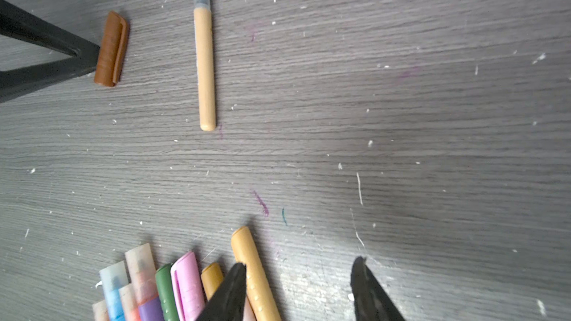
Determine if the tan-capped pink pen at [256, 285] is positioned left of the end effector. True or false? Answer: true
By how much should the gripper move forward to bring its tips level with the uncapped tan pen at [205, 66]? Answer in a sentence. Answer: In the gripper's forward direction, the gap from the tips to the uncapped tan pen at [205, 66] measures 109 mm.
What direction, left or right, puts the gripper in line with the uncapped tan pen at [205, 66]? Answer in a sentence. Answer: Measured against the claw, the uncapped tan pen at [205, 66] lies left.
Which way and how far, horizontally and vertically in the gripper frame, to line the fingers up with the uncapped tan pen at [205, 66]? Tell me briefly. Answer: It's 64 mm left and 52 mm up.
